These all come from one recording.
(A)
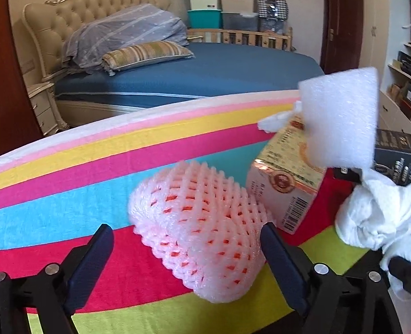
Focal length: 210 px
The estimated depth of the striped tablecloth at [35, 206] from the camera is 17.0 centimeters.
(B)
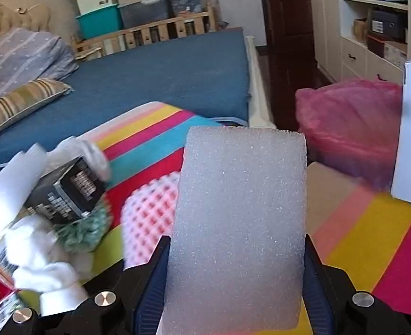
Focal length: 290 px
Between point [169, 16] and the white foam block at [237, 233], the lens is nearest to the white foam block at [237, 233].
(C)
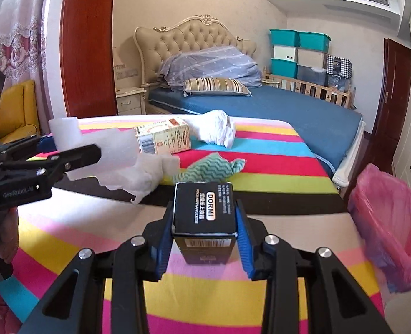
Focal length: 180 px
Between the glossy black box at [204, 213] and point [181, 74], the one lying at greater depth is point [181, 74].
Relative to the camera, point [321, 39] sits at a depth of 200.7 centimeters.
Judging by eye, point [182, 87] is 159.3 centimeters from the camera.
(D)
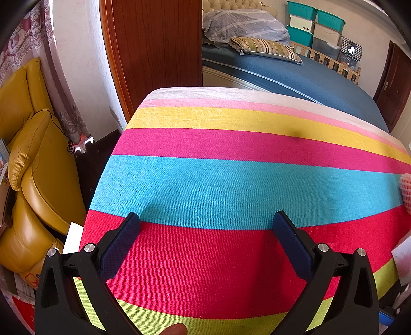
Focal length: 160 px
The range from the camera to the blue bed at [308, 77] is 70.5 centimeters.
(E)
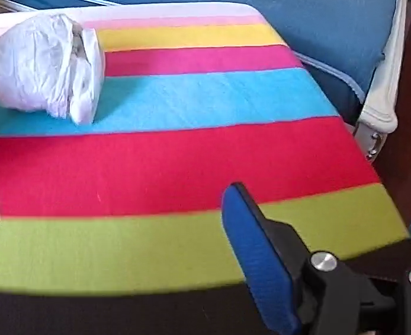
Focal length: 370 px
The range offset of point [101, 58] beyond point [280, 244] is 12.7 centimeters.
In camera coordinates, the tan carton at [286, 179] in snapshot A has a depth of 13.0 centimeters.
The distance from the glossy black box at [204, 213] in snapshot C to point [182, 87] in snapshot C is 168.8 centimeters.
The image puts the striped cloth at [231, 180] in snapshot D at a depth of 12.8 centimeters.
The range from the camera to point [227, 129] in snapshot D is 16.2 centimeters.
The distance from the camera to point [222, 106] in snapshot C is 113.1 centimeters.
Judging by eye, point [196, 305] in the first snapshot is 11.3 centimeters from the camera.
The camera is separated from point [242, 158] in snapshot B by 11.3 centimeters.
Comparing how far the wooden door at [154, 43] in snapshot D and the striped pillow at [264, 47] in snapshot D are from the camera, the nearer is the wooden door.
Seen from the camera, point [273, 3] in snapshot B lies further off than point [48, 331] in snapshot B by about 321.1 centimeters.
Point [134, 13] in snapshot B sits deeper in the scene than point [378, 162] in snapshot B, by 272.3 centimeters.
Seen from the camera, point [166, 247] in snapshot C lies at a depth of 8.6 centimeters.
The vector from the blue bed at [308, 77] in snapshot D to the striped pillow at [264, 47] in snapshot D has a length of 36.9 centimeters.
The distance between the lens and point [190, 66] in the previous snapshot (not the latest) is 36.0 centimeters.
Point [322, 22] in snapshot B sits 221.3 centimeters from the camera.
